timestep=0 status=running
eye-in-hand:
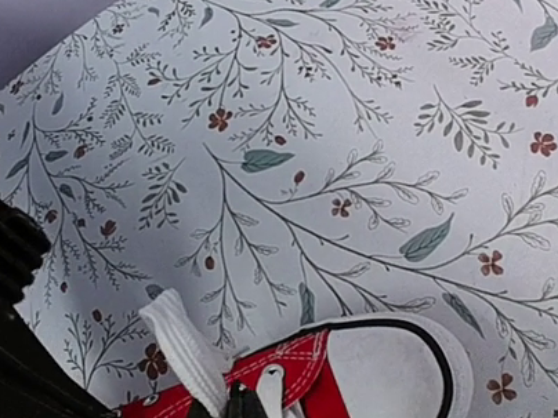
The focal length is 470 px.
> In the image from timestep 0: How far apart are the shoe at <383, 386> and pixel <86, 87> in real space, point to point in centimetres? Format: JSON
{"estimate_cm": 34.0}
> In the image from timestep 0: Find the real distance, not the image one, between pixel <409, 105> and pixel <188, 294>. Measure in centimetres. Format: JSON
{"estimate_cm": 17.3}
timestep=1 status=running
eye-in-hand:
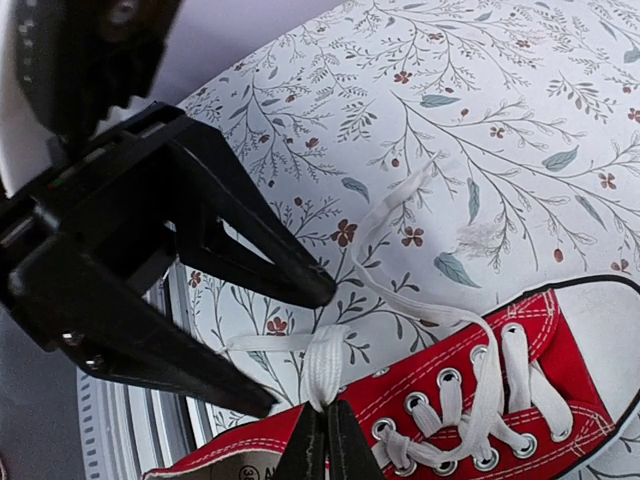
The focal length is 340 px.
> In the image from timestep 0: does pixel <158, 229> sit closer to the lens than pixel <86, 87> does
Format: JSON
{"estimate": true}
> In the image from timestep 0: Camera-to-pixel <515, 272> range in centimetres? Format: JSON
{"estimate_cm": 21.6}
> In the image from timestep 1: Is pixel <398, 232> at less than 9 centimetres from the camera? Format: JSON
{"estimate": false}
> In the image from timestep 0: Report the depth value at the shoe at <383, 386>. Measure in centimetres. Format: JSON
{"estimate_cm": 16.9}
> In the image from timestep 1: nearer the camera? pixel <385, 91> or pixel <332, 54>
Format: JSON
{"estimate": "pixel <385, 91>"}
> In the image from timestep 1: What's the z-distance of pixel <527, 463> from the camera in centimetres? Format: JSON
{"estimate_cm": 9.3}
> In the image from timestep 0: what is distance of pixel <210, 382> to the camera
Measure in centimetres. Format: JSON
{"estimate_cm": 11.5}
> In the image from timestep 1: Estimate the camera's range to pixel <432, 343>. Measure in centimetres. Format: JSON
{"estimate_cm": 17.2}
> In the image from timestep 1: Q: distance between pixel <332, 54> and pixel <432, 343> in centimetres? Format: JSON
{"estimate_cm": 31.9}
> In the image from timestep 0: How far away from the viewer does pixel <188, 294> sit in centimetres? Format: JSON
{"estimate_cm": 25.9}
